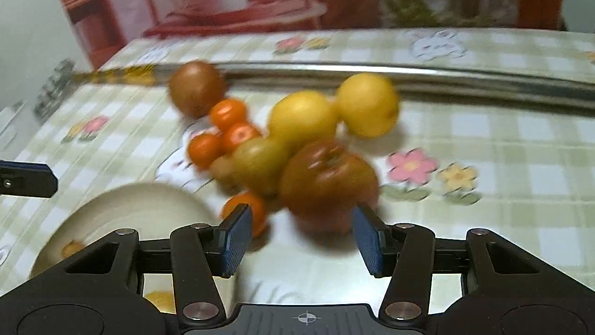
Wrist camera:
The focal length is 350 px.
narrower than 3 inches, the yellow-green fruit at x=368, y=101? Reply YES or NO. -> YES.
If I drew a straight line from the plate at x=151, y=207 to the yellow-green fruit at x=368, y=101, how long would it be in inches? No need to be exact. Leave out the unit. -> 8
